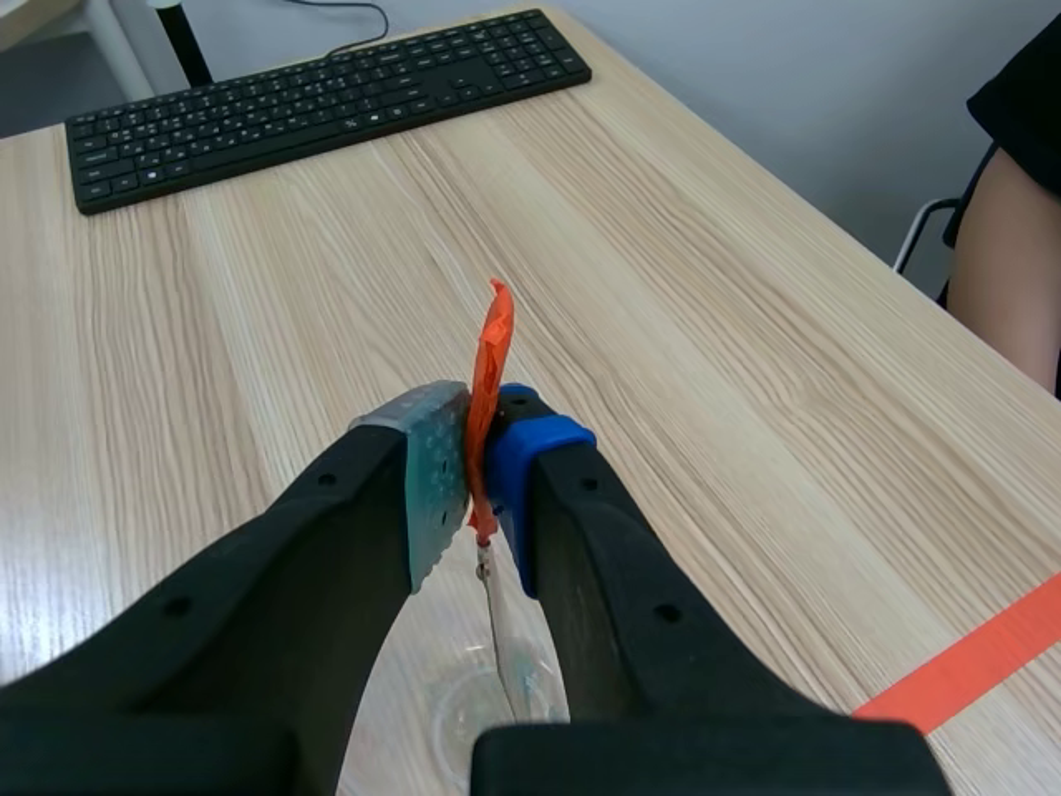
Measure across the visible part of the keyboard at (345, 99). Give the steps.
Real size ≈ 41.9 cm
Opposite edges: (72, 168), (569, 44)
Size in pixels = sqrt((569 - 72)^2 + (168 - 44)^2) = 512 px
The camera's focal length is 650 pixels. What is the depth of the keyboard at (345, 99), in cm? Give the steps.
Depth = focal length * real size / size in pixels = 650 * 41.9 / 512 = 53.2 cm
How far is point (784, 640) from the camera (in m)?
0.282
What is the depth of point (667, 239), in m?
0.444
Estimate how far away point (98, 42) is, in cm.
79.1
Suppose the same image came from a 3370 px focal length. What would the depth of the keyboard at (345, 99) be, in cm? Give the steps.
Depth = focal length * real size / size in pixels = 3370 * 41.9 / 512 = 275.8 cm
